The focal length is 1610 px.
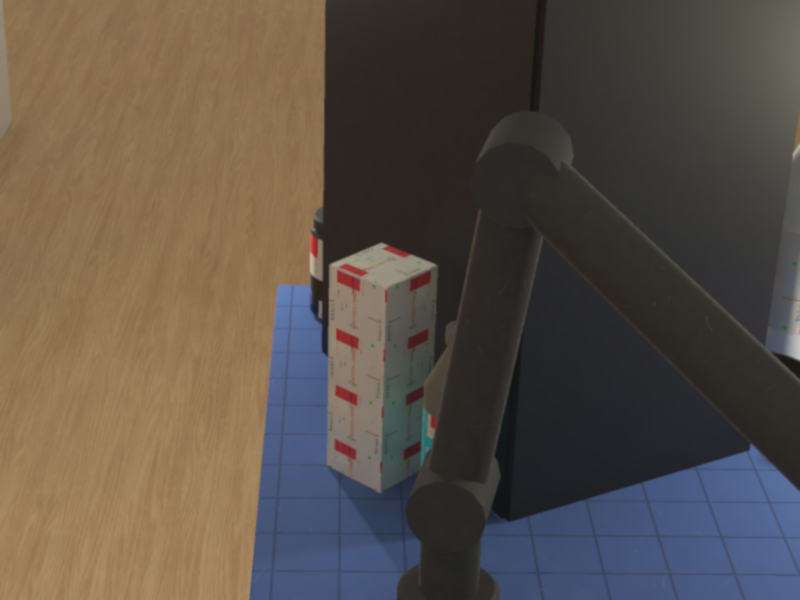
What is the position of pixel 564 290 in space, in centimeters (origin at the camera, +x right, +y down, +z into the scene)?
(13.5, -0.8, 132.0)

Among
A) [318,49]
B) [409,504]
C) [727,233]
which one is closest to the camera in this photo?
[409,504]

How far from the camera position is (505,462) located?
4.516 ft

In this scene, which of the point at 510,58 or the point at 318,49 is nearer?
the point at 510,58

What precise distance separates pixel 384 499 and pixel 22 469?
4.438ft

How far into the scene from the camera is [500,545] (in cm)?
136.5

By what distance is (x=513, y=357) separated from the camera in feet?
3.763

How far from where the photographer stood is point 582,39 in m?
1.226

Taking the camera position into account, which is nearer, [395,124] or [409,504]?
[409,504]

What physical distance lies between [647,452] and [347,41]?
0.465 metres

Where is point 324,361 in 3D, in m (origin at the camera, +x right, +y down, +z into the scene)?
(-0.078, 0.063, 1.652)

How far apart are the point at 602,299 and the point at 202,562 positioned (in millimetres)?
1229

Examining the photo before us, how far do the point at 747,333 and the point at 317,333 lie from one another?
794mm

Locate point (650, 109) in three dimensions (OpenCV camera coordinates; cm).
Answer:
(20.1, -15.3, 128.8)

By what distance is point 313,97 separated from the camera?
171.49 inches

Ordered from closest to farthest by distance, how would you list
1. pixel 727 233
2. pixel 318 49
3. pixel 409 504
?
1. pixel 409 504
2. pixel 727 233
3. pixel 318 49

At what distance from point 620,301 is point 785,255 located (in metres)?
0.666

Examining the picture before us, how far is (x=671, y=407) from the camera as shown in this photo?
1.441 m

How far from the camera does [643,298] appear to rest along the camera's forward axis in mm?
993

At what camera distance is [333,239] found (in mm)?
1595

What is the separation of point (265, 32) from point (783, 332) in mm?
3437

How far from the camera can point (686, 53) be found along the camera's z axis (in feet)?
4.208

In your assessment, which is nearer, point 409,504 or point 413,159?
point 409,504
